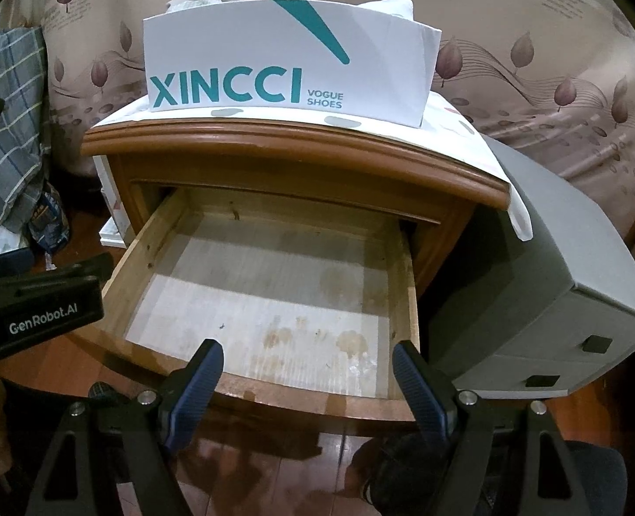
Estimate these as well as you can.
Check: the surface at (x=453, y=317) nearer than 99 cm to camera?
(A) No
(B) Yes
B
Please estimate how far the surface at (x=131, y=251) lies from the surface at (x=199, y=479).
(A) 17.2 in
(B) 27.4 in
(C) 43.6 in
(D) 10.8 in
A
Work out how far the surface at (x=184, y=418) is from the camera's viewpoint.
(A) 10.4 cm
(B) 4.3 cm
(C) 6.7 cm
C
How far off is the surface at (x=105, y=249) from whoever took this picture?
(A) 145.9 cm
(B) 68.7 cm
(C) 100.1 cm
B
